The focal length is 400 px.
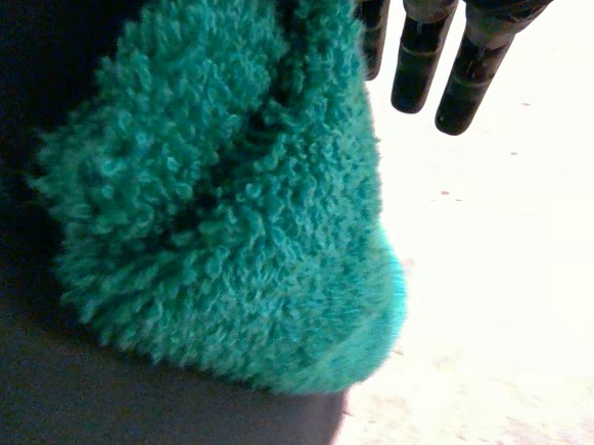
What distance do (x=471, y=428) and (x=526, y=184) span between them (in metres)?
0.321

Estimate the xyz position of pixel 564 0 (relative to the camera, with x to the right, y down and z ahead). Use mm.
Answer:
(378, -315, 575)

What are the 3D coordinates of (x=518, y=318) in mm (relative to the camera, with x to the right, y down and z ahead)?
(282, 123, 517)

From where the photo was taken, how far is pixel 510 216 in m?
0.535

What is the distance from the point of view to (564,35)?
567 mm

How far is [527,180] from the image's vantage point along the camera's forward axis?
541 mm

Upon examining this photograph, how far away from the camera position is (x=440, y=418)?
0.502 metres

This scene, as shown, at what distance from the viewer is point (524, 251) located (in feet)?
1.733

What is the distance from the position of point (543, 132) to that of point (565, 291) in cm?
21.3

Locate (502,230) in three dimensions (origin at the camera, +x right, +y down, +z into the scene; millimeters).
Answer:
(269, 10, 533)

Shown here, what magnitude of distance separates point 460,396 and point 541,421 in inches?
3.95

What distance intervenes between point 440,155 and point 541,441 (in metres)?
0.377

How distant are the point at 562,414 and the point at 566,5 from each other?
1.809ft

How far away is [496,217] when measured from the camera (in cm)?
53.5

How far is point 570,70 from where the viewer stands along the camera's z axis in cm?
56.0

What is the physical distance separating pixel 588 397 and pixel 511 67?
44.0 centimetres

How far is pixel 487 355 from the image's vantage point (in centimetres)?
51.1

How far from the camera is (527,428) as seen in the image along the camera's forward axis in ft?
1.635
